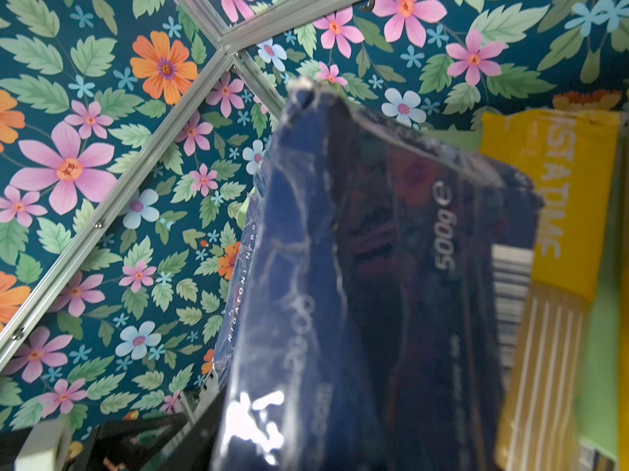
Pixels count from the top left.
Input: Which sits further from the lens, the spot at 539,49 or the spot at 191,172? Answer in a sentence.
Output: Comparing the spot at 539,49 and the spot at 191,172, the more distant object is the spot at 191,172.
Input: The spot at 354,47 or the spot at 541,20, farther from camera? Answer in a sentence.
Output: Looking at the spot at 354,47 and the spot at 541,20, the one further back is the spot at 354,47.
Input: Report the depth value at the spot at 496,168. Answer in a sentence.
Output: From the viewpoint of this photo, the spot at 496,168 is 3in away.
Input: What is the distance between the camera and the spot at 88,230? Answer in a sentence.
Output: Along the camera's viewing axis, the spot at 88,230 is 20in out.
